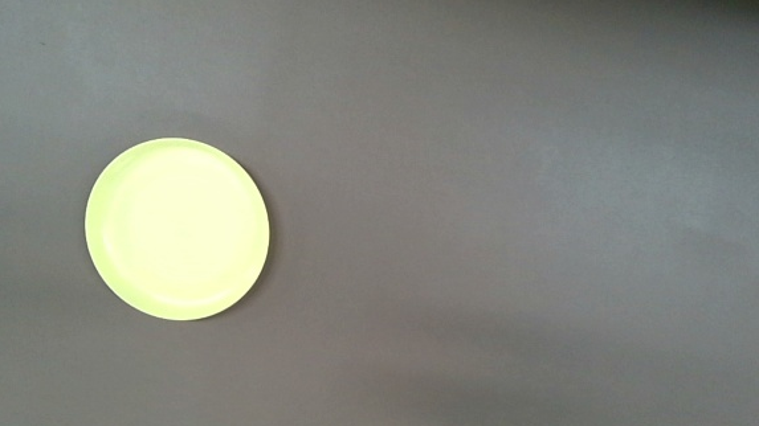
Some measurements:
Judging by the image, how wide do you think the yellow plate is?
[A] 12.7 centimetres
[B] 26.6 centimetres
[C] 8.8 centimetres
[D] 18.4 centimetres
[D] 18.4 centimetres
